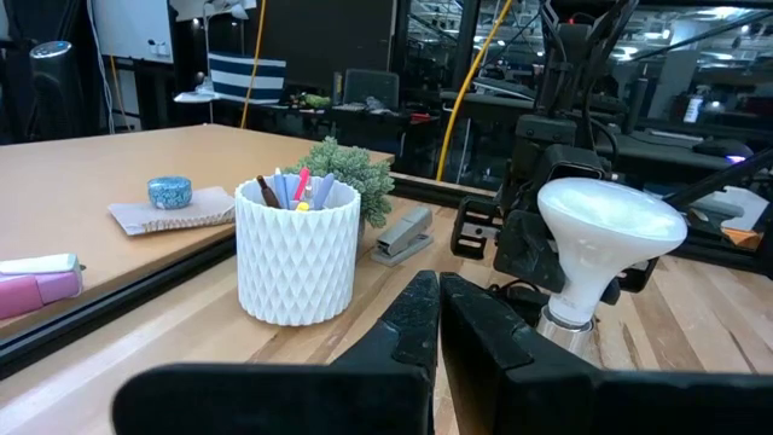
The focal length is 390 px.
From the white faceted cup at <296, 245>, how far is the grey stapler at <404, 239>, in cm? Just the number.
=> 22
Does a 11 cm opening suffice to grasp the grey stapler across its width?
=> Yes
Is it the grey stapler or the white faceted cup that's farther from the camera?
=> grey stapler
